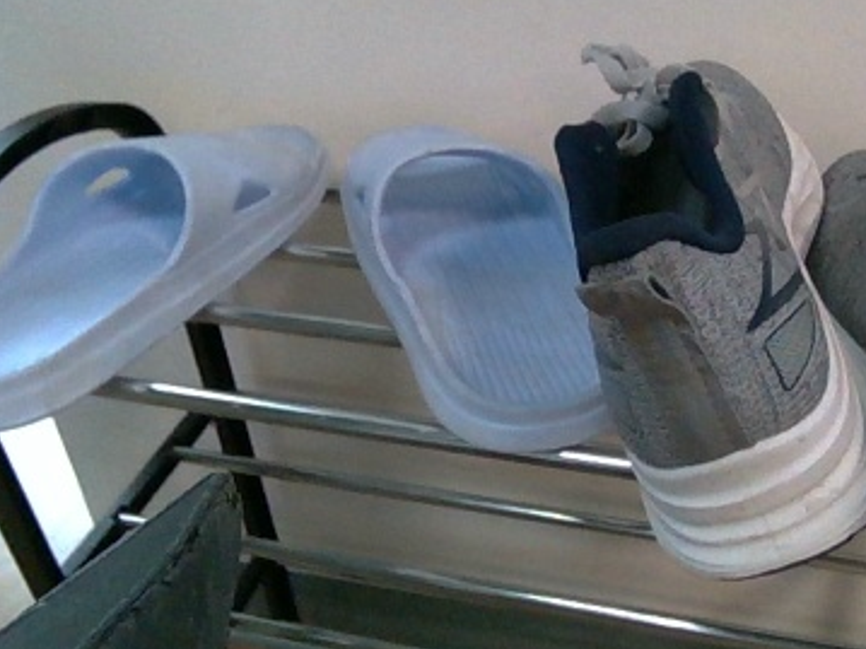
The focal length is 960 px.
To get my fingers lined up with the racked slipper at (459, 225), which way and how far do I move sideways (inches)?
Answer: 2.3 inches left
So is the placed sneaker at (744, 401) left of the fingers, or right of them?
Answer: right
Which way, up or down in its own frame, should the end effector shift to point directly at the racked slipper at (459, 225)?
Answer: down
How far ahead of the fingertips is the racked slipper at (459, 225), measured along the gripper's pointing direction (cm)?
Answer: approx. 33.7 centimetres
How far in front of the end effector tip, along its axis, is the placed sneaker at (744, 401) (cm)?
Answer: approx. 13.0 centimetres
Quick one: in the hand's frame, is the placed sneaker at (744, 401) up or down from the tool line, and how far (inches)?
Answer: 3.3 inches down
